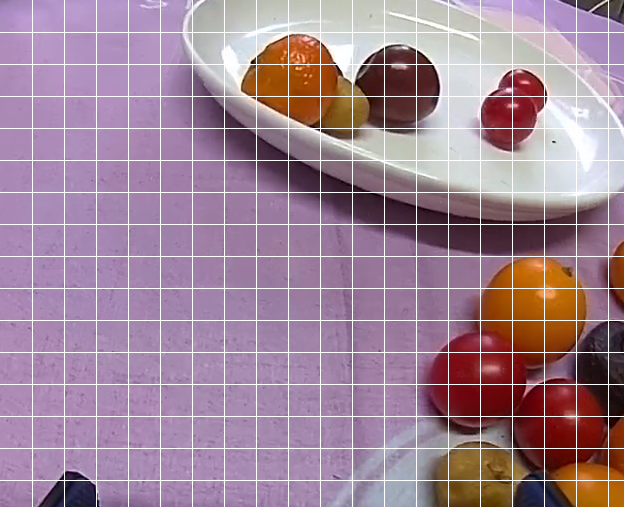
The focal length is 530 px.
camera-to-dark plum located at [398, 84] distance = 9.5 inches.
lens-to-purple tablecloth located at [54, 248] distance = 7.0 inches.
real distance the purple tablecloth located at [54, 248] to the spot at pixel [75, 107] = 3.8 inches.
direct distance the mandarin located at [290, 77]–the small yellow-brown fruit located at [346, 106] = 1.3 inches.
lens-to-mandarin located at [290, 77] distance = 8.2 inches.
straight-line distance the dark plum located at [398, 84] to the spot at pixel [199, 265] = 5.1 inches.
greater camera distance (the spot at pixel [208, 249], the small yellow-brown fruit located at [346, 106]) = The small yellow-brown fruit located at [346, 106].
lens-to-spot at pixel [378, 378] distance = 6.5 inches.
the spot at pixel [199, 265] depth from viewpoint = 7.3 inches.
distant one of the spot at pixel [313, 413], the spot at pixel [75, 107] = The spot at pixel [75, 107].
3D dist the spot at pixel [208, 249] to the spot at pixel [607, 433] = 6.3 inches.
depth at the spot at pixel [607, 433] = 6.4 inches.
